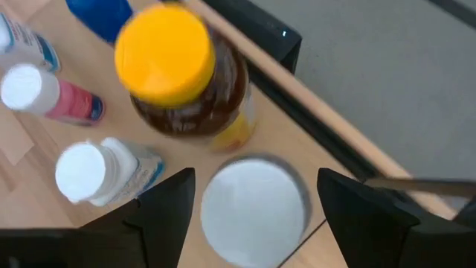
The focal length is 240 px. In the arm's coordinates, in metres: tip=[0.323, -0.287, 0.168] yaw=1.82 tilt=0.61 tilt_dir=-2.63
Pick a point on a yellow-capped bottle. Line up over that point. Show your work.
Yellow-capped bottle: at (181, 66)
Spot straight below the gripper: (261, 176)
Offset right in the picture ≈ -0.034 m
Offset up in the picture ≈ 0.049 m
Picture right, in the arm's axes = (cos(yaw), sin(yaw)) = (cos(1.82), sin(1.82)) = (-0.247, 0.969)
Picture up, in the arm's axes = (-sin(yaw), cos(yaw)) = (-0.969, -0.247)
Move = offset right · picture right + offset up · picture up = -0.034 · (-0.247, 0.969) + 0.049 · (-0.969, -0.247) = (-0.039, -0.045) m
Goal = tip + move = (0.323, -0.287) + (-0.039, -0.045) = (0.284, -0.332) m
Length of the move = √((-0.039)² + (-0.045)²) = 0.060 m
Lined up already (within 0.02 m)? 0.060 ≥ 0.02, so no
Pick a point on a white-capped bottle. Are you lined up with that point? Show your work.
White-capped bottle: at (108, 170)
Spot straight below the gripper: (261, 176)
Offset right in the picture ≈ -0.108 m
Offset up in the picture ≈ 0.007 m
Picture right, in the arm's axes = (cos(yaw), sin(yaw)) = (cos(1.82), sin(1.82)) = (-0.247, 0.969)
Picture up, in the arm's axes = (-sin(yaw), cos(yaw)) = (-0.969, -0.247)
Move = offset right · picture right + offset up · picture up = -0.108 · (-0.247, 0.969) + 0.007 · (-0.969, -0.247) = (0.020, -0.106) m
Goal = tip + move = (0.323, -0.287) + (0.020, -0.106) = (0.343, -0.393) m
Length of the move = √(0.020² + (-0.106)²) = 0.108 m
Lined up (within 0.02 m)? 0.108 ≥ 0.02, so no
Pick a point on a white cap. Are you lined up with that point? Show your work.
White cap: at (30, 85)
Spot straight below the gripper: (261, 176)
Offset right in the picture ≈ -0.185 m
Offset up in the picture ≈ 0.075 m
Picture right, in the arm's axes = (cos(yaw), sin(yaw)) = (cos(1.82), sin(1.82)) = (-0.247, 0.969)
Picture up, in the arm's axes = (-sin(yaw), cos(yaw)) = (-0.969, -0.247)
Move = offset right · picture right + offset up · picture up = -0.185 · (-0.247, 0.969) + 0.075 · (-0.969, -0.247) = (-0.027, -0.198) m
Goal = tip + move = (0.323, -0.287) + (-0.027, -0.198) = (0.296, -0.485) m
Length of the move = √((-0.027)² + (-0.198)²) = 0.200 m
Lined up (within 0.02 m)? 0.200 ≥ 0.02, so no
